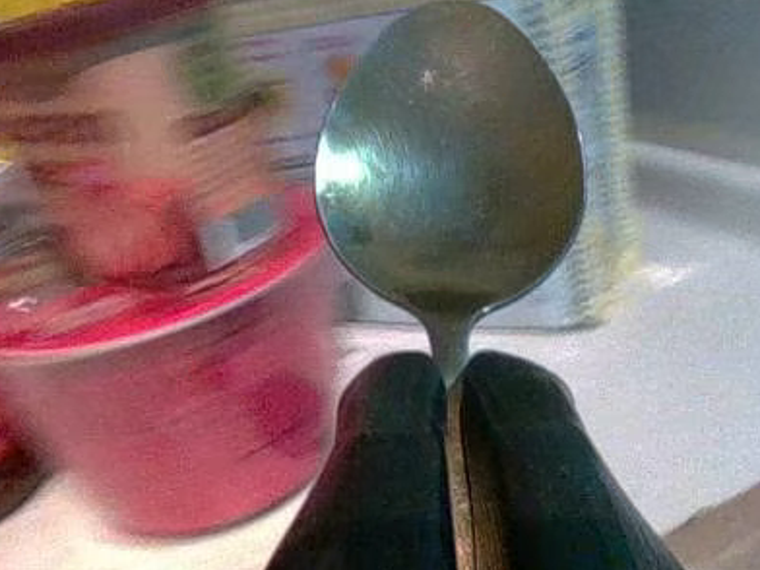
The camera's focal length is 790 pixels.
For the metal spoon, the width is 4.5 cm.
Ranking the red cup-style tub and the metal spoon by depth, the farther comes out as the red cup-style tub.
